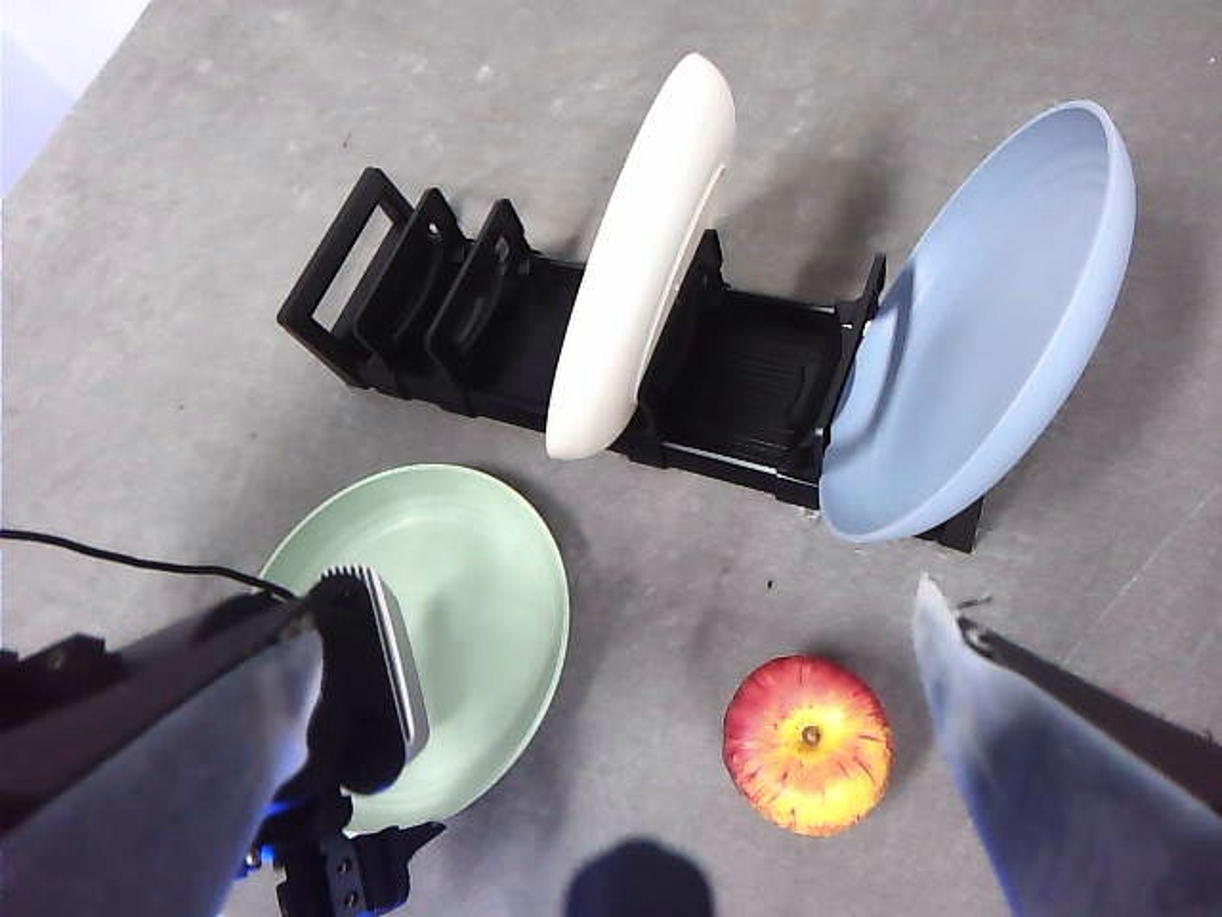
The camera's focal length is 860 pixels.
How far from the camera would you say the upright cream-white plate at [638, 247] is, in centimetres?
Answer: 32.1 cm
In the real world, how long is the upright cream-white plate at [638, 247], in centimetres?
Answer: 17.4 cm
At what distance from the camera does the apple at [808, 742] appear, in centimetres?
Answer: 34.9 cm
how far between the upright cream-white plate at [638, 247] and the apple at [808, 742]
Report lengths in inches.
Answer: 8.2 in
